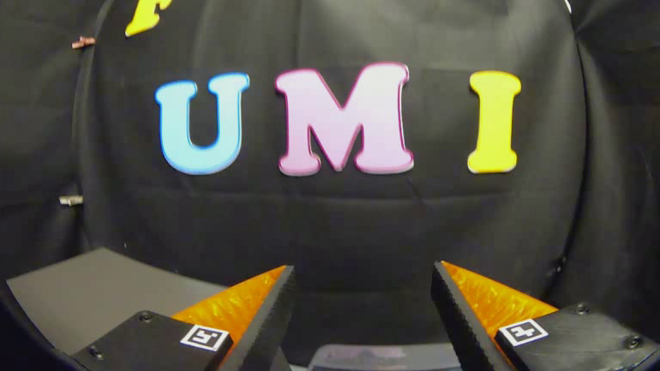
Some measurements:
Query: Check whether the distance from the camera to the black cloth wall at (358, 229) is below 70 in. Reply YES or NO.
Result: YES
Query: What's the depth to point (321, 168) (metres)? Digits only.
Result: 0.76
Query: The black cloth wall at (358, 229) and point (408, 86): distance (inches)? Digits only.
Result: 19
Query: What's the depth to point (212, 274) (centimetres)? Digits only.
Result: 89
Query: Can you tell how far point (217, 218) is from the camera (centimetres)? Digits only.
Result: 83
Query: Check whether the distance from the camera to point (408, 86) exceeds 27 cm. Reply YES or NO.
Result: YES
